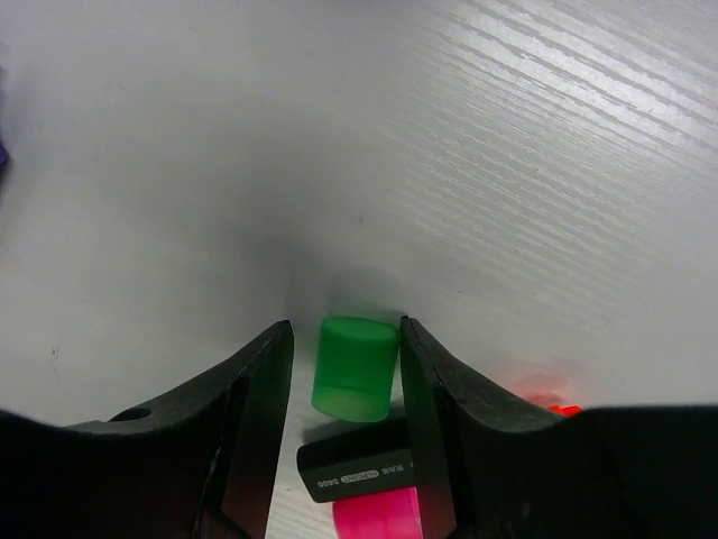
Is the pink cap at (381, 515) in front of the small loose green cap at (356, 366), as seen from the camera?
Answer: No
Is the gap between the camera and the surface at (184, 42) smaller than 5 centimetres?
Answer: No
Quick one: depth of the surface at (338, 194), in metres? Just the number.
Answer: 0.135
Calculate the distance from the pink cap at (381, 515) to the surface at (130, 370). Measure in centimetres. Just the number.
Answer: 10.5
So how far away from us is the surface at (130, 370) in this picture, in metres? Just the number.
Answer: 0.159
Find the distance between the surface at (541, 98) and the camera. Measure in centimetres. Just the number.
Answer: 12.4
